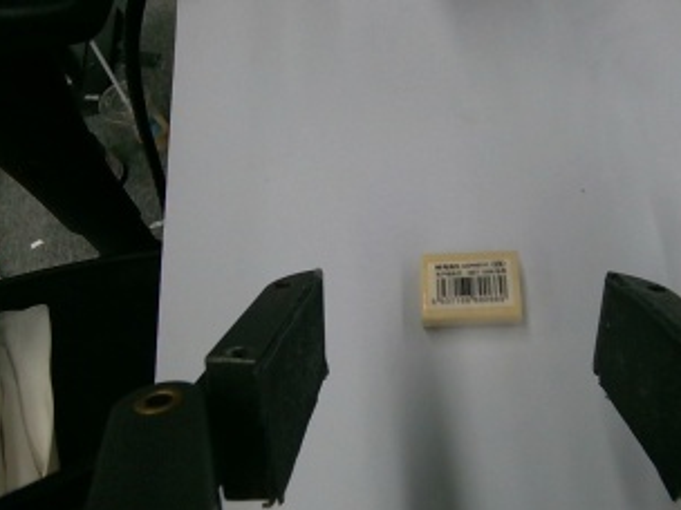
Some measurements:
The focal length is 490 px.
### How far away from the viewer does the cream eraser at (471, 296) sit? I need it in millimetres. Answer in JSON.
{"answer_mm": 157}

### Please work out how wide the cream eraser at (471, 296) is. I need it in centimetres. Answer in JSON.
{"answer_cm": 3.2}

